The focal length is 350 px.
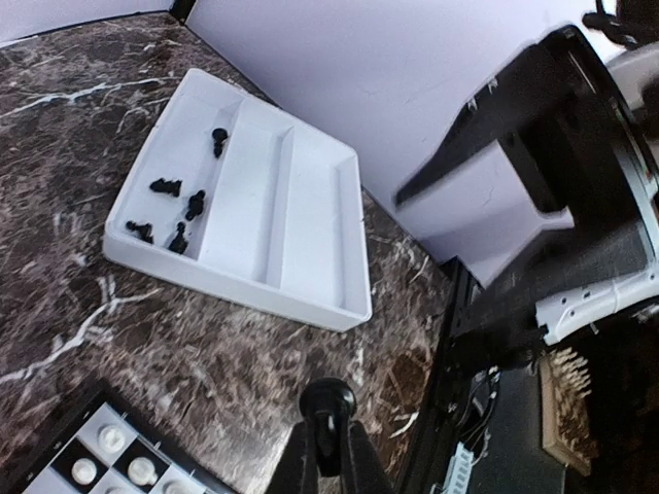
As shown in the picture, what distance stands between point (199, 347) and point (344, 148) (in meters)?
0.350

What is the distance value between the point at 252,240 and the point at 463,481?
1.331 ft

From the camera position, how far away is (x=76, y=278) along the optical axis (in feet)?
0.791

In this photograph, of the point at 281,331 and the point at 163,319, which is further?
the point at 281,331

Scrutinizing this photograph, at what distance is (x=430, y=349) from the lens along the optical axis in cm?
45.9

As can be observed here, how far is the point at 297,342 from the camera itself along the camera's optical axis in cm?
34.3

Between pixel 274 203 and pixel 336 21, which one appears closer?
pixel 274 203

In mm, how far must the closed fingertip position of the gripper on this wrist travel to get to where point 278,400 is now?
225

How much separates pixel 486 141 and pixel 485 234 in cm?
54.3

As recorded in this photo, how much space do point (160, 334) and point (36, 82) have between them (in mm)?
328

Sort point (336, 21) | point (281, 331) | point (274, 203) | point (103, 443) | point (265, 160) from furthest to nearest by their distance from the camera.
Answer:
point (336, 21) → point (265, 160) → point (274, 203) → point (281, 331) → point (103, 443)

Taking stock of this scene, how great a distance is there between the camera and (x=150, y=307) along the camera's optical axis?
272mm

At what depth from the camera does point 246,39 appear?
54.7cm

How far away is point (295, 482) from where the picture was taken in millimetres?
62

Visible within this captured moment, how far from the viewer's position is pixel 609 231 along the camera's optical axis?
109 millimetres

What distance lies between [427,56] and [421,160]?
0.174 meters

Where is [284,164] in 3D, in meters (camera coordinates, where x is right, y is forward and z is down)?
(-0.046, 0.442, -0.108)

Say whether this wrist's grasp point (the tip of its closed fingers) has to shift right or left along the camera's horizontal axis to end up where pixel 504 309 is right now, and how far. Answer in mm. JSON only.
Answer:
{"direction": "right", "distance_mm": 67}

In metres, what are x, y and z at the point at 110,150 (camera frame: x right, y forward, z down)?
(-0.219, 0.315, -0.102)

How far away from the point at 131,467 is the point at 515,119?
28.4 centimetres

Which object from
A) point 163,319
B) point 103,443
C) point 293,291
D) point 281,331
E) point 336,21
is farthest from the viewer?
point 336,21

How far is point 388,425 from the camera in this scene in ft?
1.157

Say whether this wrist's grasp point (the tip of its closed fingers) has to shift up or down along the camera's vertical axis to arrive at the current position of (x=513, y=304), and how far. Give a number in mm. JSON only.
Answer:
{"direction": "up", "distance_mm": 33}

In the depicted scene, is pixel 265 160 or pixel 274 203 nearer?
pixel 274 203

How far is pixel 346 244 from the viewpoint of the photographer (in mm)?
433

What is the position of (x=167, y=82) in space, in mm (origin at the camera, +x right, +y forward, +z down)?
(-207, 411, -224)

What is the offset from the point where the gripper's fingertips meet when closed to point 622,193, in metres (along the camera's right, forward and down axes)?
(0.110, 0.005, -0.074)
